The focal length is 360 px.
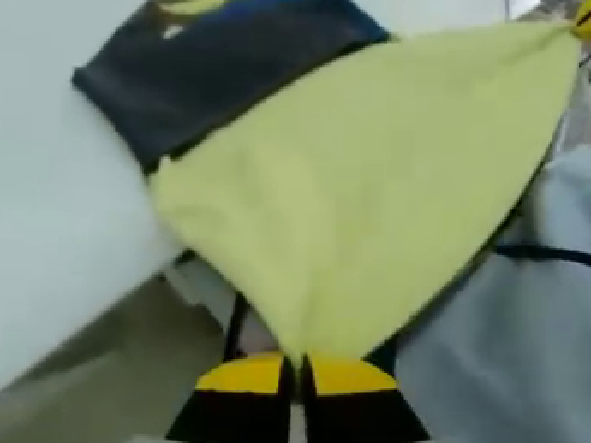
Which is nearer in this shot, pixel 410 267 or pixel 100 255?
pixel 410 267

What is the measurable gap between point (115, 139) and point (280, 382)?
28.7 cm

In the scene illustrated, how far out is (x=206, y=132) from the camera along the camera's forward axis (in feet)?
0.993

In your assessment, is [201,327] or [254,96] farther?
[254,96]

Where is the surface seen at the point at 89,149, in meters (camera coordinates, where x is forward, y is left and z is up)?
(0.291, 0.189, 0.064)

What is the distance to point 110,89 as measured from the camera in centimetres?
30.0

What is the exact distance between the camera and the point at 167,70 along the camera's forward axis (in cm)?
32.2

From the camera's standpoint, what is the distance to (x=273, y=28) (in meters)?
0.363

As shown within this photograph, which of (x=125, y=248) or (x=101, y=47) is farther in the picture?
(x=101, y=47)

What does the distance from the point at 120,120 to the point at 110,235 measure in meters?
0.104

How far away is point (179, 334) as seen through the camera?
27.5 cm

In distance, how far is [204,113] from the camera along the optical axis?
0.314m

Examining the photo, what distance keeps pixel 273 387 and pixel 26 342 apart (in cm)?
27.6

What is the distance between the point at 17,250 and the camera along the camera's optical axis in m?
0.254

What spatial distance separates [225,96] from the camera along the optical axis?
327 millimetres

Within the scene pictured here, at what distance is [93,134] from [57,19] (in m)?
0.181

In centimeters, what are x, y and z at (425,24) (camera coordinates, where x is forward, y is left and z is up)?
(43.6, -18.6, 27.5)
